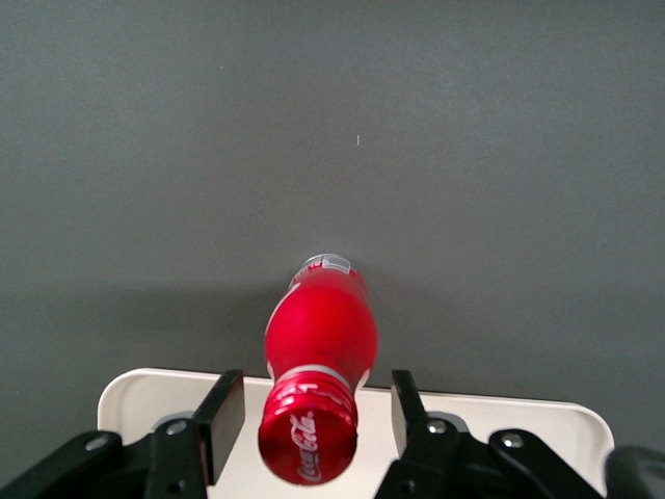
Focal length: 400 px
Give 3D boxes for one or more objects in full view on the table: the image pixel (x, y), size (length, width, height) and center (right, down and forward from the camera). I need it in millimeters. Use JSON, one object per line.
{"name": "red coca-cola bottle", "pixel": [321, 338], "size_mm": [43, 39, 179], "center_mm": [-4, 31, 191]}

